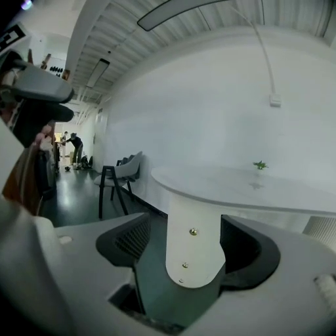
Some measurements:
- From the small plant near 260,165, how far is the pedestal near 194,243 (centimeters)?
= 58.0
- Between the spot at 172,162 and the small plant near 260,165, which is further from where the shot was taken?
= spot at 172,162
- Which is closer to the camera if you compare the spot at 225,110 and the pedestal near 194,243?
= pedestal near 194,243
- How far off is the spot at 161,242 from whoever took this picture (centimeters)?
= 80.4
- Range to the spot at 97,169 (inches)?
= 105.0
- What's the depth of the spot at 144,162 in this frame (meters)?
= 1.257
